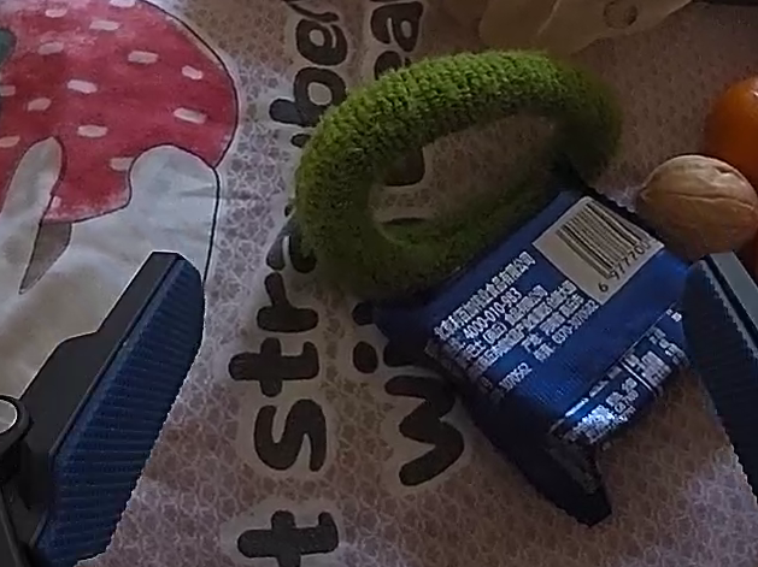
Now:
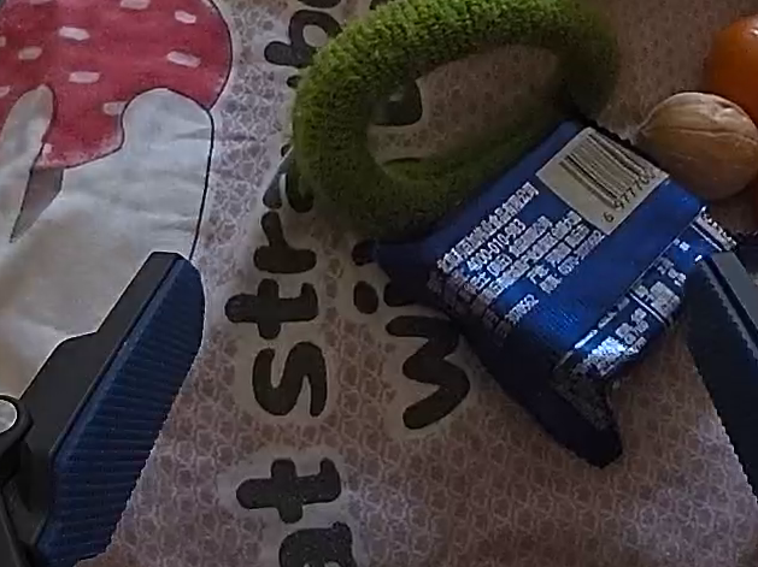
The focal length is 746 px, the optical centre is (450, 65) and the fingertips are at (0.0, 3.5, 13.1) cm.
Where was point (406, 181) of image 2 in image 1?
[406, 245]
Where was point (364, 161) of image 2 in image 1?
[365, 227]
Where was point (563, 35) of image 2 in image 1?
[563, 105]
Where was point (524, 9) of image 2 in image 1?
[525, 80]
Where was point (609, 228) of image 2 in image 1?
[603, 298]
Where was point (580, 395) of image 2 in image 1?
[569, 459]
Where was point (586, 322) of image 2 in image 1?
[577, 390]
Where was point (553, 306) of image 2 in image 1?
[546, 374]
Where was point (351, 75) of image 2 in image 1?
[352, 146]
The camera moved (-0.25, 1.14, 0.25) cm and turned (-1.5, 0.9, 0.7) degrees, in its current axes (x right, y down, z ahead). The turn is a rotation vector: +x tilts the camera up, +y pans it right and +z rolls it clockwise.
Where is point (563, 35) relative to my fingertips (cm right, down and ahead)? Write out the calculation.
Match in image 1: (563, 105)
Lens distortion: small
Without the rotation = (563, 105) rotated by (1.5, -0.9, -0.7) degrees = (551, 84)
Shift in y = 84 - 35 = 49 px
Pixels from centre = 84 - 65 = 19 px
Depth = (focal length * move down - pixels from centre * move ahead) / shift = (746 * 1.14 - 19 * 0.25) / 49 = (850.44 - 4.75) / 49 = 845.69 / 49 = 17.3 cm
Right of the camera = (x - centre x) * depth / focal length = (563 - 450) * 17.3 / 746 = 2.6 cm
Down from the camera = (y - centre y) * depth / focal length = (35 - 65) * 17.3 / 746 = -0.7 cm
From the fingertips = (right, down, depth) - fingertips = (2.6, -0.7, 17.3) - (0.0, 3.5, 13.1) = (2.6, -4.2, 4.2) cm
If I closed now, would that point be between the fingertips? no
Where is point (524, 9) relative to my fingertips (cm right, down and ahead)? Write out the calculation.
Match in image 1: (525, 80)
Lens distortion: small
Without the rotation = (525, 80) rotated by (1.5, -0.9, -0.7) degrees = (513, 60)
Shift in y = 60 - 9 = 51 px
Pixels from centre = 60 - 65 = -5 px
Depth = (focal length * move down - pixels from centre * move ahead) / shift = (746 * 1.14 - (-5) * 0.25) / 51 = (850.44 - (-1.25)) / 51 = 851.69 / 51 = 16.7 cm
Right of the camera = (x - centre x) * depth / focal length = (524 - 450) * 16.7 / 746 = 1.7 cm
Down from the camera = (y - centre y) * depth / focal length = (9 - 65) * 16.7 / 746 = -1.3 cm
From the fingertips = (right, down, depth) - fingertips = (1.7, -1.3, 16.7) - (0.0, 3.5, 13.1) = (1.7, -4.8, 3.6) cm
If I closed now, would that point be between the fingertips? no
